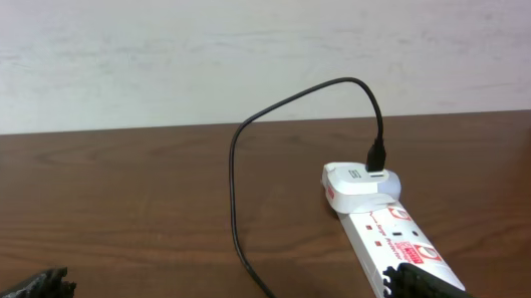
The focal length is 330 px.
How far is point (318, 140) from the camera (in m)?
0.538
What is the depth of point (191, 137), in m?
0.576
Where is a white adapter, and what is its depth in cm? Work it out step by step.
Location: (360, 191)
Edges: (325, 188), (401, 188)
Apparent size = 401 - 325 = 76 px
Physical size ~ 7.4 cm
Distance from the camera = focal length * physical size / apparent size = 330 * 7.4 / 76 = 32.1 cm
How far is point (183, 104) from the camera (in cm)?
60.2
